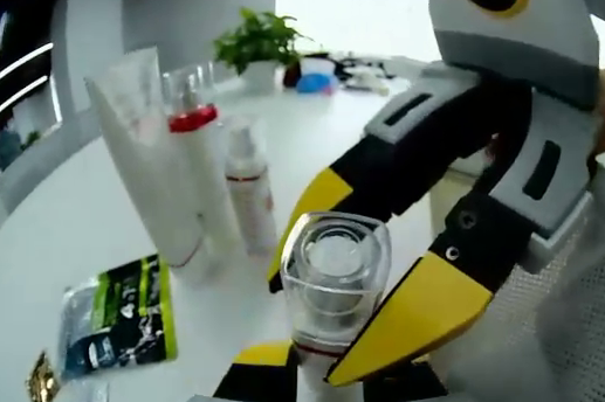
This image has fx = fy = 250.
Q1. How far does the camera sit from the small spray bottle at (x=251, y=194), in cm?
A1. 17.2

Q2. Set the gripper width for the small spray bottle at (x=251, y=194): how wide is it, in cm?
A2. 3.0

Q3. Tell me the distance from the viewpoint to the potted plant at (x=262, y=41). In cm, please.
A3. 65.8

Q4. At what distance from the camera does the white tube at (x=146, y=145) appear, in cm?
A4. 11.3

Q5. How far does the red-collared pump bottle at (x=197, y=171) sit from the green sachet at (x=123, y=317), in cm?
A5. 14.5

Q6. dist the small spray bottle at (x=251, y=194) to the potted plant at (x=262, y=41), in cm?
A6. 82.6

